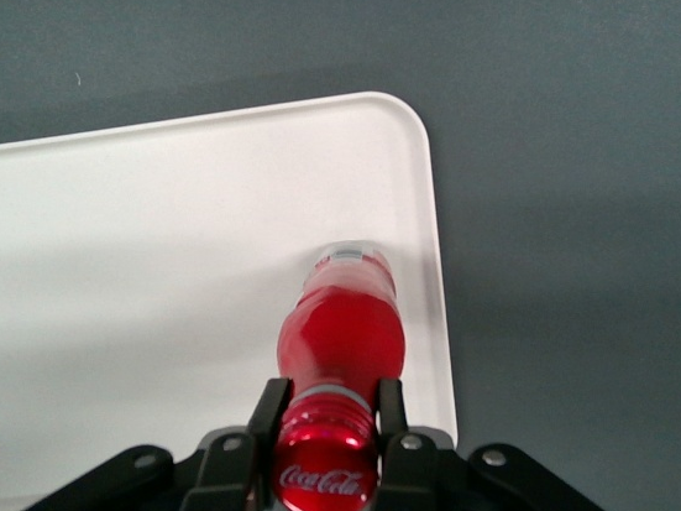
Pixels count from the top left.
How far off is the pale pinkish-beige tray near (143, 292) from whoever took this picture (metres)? Its depth is about 0.312 m.
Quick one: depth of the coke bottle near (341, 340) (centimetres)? 16.2 cm.
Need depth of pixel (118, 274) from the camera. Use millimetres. I'd estimate 309 mm.
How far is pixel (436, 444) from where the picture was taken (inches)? Roughly 4.2 in from the viewpoint.
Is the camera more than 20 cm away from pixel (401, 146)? yes
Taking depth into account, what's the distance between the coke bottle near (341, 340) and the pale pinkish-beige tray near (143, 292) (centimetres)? They're about 19.7 cm apart.
